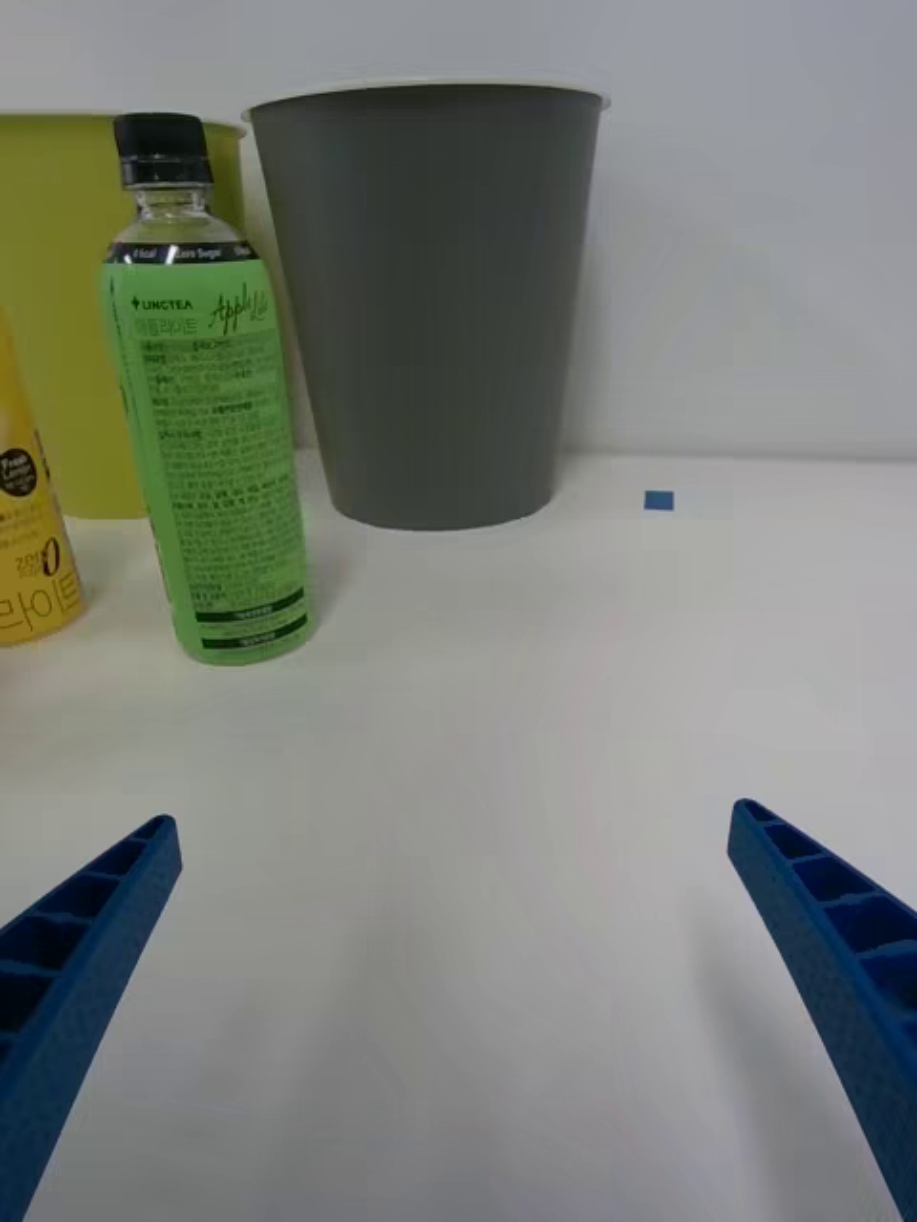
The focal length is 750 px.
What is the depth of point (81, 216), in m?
0.412
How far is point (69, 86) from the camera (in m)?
0.521
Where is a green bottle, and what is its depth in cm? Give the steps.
Location: (205, 400)
Opposite edges: (151, 115), (260, 662)
Apparent span = sqrt((260 - 151)^2 + (662 - 115)^2) = 558 px
Actual span: about 20.6 cm
Depth = focal length * actual span / apparent span = 750 * 20.6 / 558 = 27.7 cm
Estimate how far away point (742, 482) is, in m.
0.532
